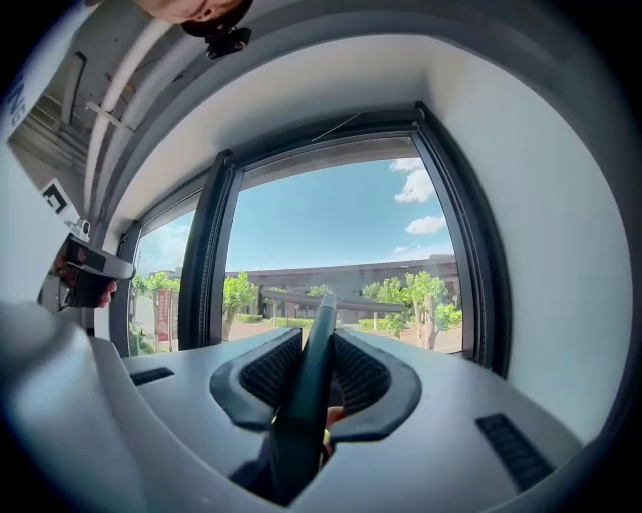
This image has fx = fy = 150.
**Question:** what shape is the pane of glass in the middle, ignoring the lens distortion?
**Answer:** It's roughly rectangular.

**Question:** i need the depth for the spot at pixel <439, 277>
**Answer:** About 352 mm from the camera.

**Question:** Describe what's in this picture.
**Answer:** A fisheye view from a gripper with dark, ridged jaws around a long dark bar, facing a black-framed window with trees, a low building and blue sky outside, and part of a person at the top edge.

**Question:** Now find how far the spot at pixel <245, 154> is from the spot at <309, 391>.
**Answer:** I get 759 mm.

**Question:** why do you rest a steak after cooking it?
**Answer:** Resting lets the juices settle so less runs out when you cut it.

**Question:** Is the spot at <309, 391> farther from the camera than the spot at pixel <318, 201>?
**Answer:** no

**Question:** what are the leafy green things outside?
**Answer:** Small trees

